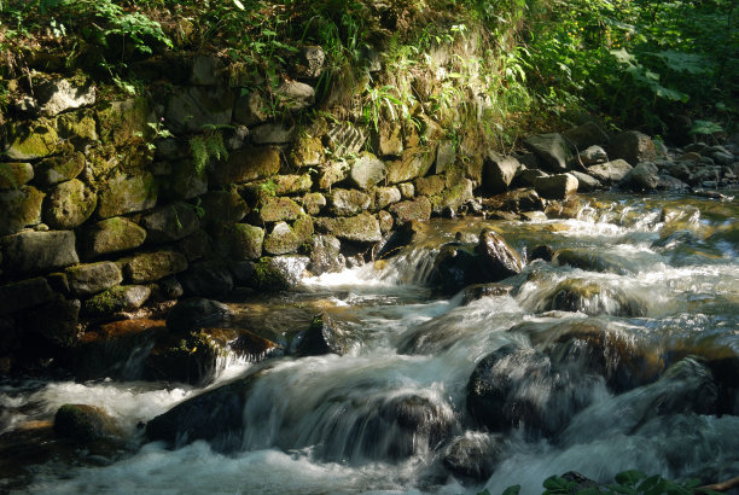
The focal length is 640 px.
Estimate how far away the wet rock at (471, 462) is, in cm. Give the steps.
Opposite edges: (441, 458), (500, 458)
Real span ≈ 30.6 cm
Span in the image = 500 - 441 = 59 px
Distance = focal length · real span / span in the image = 640 · 30.6 / 59 = 331.9 cm
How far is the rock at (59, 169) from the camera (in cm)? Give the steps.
Opposite edges: (34, 175), (85, 163)
Real span ≈ 37.6 cm
Span in the image = √((85 - 34)² + (175 - 163)²) = 52 px
Distance = focal length · real span / span in the image = 640 · 37.6 / 52 = 462.8 cm
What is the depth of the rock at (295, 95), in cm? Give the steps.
Opposite edges: (276, 95), (315, 95)
Real span ≈ 35.4 cm
Span in the image = 315 - 276 = 39 px
Distance = focal length · real span / span in the image = 640 · 35.4 / 39 = 580.9 cm
